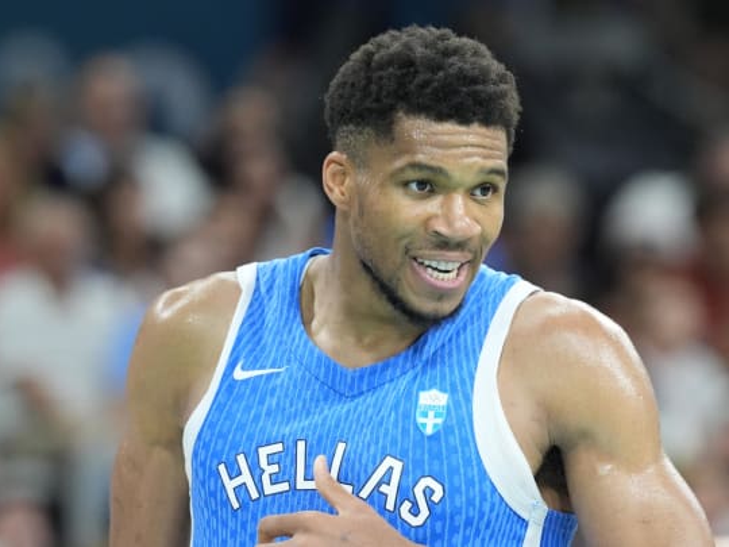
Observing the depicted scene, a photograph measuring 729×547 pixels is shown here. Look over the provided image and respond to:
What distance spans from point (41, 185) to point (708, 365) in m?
3.57

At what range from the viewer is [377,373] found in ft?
27.9

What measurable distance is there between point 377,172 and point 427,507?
0.77 metres

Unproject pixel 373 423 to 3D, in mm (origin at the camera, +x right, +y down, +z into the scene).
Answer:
(20, 335, 8297)

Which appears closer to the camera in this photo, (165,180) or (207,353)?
(207,353)

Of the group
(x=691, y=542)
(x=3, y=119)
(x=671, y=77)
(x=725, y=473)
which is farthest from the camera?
(x=671, y=77)

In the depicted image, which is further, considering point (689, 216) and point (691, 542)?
point (689, 216)

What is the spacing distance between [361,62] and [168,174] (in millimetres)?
12737

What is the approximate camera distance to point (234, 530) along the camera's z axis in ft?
27.9

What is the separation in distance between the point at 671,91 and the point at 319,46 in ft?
7.88

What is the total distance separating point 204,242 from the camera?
1846 centimetres

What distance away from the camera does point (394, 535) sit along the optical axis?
795cm

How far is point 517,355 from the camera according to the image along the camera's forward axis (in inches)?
325

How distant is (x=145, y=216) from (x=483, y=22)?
4.37 m

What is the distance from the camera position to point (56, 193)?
62.1 feet

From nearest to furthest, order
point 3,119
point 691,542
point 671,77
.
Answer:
point 691,542
point 3,119
point 671,77

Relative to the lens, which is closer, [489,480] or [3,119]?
[489,480]

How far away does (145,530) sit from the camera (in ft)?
29.6

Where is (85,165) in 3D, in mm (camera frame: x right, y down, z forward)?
(-1502, -582, 20028)

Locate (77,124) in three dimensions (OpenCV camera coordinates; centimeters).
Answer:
(-160, -83, 2078)

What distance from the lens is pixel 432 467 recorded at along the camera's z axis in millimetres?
8108

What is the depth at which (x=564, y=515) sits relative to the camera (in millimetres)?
8309

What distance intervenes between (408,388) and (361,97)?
66 cm
